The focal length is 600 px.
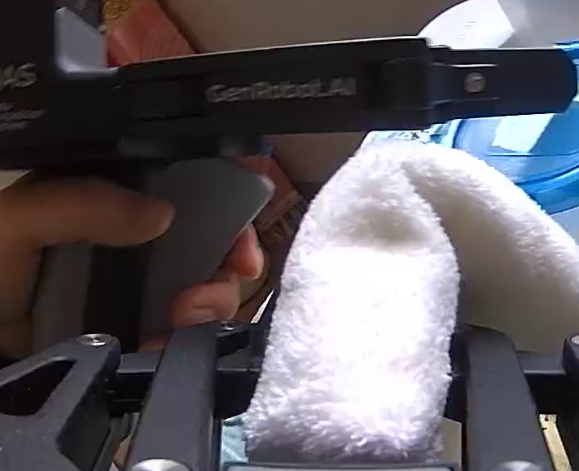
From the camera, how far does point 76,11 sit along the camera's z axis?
169 millimetres

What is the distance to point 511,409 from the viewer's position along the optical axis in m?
0.07

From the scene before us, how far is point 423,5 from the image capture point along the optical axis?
2.951 feet

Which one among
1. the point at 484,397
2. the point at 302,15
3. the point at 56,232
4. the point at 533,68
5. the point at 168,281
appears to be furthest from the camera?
the point at 302,15

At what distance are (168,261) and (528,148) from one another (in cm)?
12.3

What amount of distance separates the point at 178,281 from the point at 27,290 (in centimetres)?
5.5

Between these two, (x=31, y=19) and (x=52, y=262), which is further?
(x=52, y=262)

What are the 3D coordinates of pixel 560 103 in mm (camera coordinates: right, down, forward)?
(77, -36, 157)

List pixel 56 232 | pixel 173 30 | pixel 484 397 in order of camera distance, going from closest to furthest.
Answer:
pixel 484 397
pixel 56 232
pixel 173 30

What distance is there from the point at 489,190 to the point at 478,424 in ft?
0.14

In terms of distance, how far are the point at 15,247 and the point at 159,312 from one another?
0.06m

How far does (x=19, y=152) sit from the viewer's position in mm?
163

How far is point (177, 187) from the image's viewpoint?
0.20 meters

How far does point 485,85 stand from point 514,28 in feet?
0.94

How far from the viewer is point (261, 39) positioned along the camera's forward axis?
122.1 cm

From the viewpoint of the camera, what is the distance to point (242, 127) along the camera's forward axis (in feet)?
0.45

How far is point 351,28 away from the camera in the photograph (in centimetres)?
103.9

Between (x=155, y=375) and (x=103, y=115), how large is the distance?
0.297ft

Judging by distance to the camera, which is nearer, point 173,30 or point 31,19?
point 31,19

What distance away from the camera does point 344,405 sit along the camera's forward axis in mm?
78

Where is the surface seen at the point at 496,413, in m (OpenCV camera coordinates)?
(0.026, 0.023, 0.073)

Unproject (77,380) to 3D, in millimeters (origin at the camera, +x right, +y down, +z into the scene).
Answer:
(-31, 22, 83)

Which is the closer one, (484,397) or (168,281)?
(484,397)
